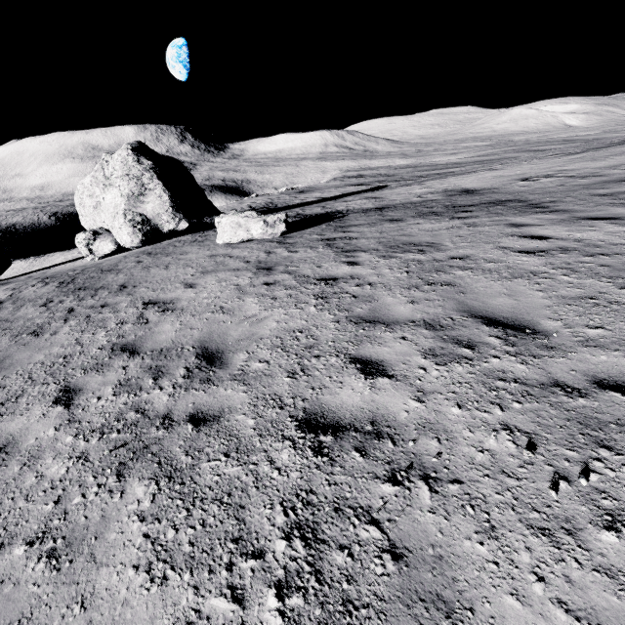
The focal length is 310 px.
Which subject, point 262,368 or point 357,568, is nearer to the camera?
point 357,568

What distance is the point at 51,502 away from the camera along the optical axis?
109 inches

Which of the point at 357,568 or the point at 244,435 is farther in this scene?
the point at 244,435

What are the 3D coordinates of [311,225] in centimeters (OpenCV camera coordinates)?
(-7, -397, 1419)

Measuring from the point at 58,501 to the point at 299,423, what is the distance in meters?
2.22

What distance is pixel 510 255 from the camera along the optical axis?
6.26 m

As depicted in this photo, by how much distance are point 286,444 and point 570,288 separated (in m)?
4.75

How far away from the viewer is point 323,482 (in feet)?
8.28

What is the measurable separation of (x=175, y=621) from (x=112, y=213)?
20.2m

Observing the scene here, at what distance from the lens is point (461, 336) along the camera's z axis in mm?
4039

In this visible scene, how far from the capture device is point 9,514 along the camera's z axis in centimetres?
272

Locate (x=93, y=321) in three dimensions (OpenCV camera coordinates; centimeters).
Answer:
(-474, 20, 675)

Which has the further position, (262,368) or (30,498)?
(262,368)

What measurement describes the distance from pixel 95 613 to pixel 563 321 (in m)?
5.29

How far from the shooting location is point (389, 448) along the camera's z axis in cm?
271

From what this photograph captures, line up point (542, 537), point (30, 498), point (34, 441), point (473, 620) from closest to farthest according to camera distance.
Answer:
point (473, 620) < point (542, 537) < point (30, 498) < point (34, 441)

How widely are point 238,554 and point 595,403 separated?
3.21 metres

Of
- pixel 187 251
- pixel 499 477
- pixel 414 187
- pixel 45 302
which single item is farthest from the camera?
pixel 414 187

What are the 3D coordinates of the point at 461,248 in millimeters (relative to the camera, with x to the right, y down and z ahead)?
(3390, -1456, 7113)

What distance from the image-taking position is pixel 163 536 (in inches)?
92.0

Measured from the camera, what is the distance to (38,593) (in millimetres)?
2129

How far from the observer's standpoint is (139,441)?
10.7ft

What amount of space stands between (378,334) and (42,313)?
8336 mm
